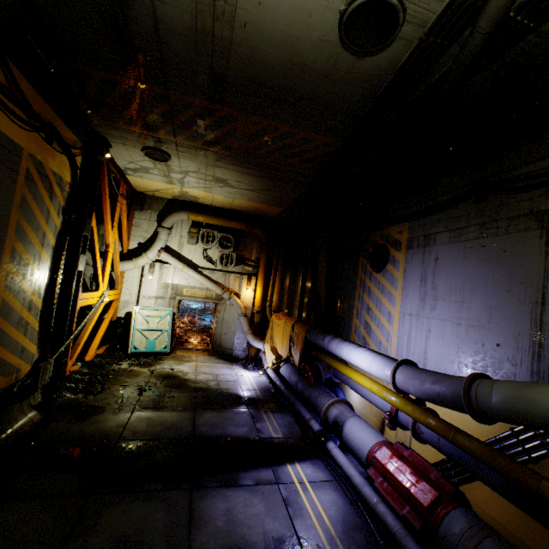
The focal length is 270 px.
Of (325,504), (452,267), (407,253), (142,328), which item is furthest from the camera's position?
(142,328)

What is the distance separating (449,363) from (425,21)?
18.0 feet

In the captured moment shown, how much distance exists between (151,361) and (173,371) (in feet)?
4.67

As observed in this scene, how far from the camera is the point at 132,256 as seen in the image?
497 inches

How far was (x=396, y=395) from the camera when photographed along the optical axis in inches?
202

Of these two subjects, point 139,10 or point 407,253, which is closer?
point 139,10

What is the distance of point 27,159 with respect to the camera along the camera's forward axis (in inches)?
196

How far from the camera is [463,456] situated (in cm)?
407

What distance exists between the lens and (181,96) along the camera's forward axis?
5645mm

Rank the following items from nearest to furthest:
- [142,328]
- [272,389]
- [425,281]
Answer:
[425,281]
[272,389]
[142,328]

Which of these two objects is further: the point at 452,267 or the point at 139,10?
the point at 452,267

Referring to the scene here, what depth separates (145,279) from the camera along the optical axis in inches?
486

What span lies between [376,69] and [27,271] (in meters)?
7.36

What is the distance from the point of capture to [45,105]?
5254mm

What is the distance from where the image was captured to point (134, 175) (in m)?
10.6

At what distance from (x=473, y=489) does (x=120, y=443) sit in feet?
21.4

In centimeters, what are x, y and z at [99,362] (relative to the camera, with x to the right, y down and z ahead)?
(-642, 323, 1009)

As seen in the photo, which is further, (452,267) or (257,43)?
(452,267)

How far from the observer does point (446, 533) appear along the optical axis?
143 inches

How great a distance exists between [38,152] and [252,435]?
7.44m

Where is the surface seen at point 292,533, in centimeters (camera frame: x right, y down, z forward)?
(27, 375, 398)

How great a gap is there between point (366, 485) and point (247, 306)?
373 inches

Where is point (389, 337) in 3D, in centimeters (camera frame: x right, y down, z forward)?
(294, 162, 705)
